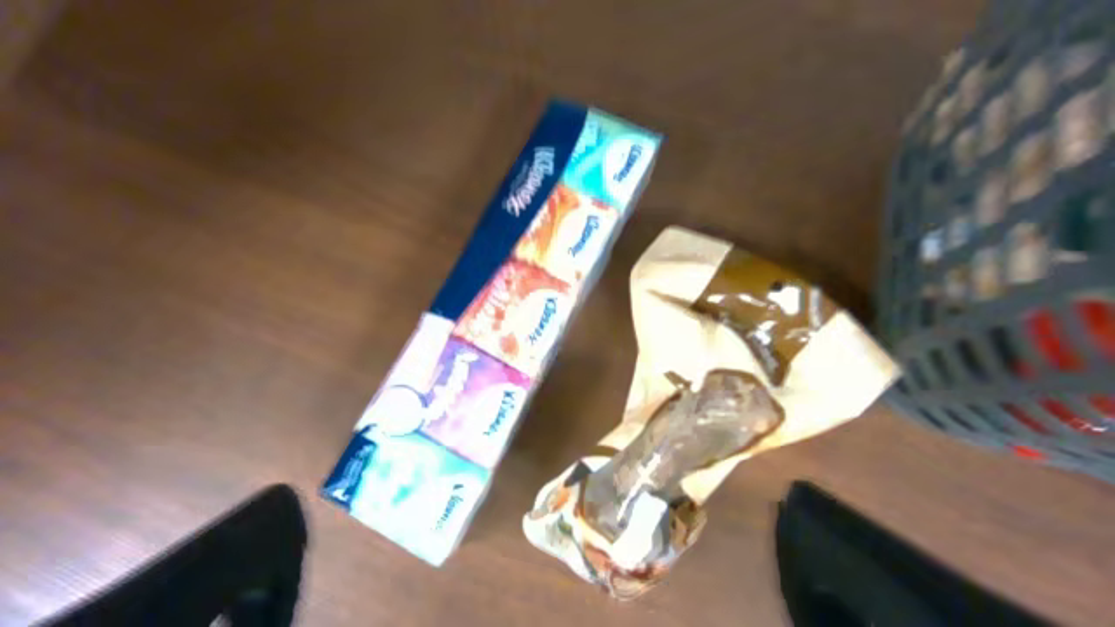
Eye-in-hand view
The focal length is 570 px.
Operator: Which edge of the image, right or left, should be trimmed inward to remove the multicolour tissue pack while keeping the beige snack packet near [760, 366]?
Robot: left
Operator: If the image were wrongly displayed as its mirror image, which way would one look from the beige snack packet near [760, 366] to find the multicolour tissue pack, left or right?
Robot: right
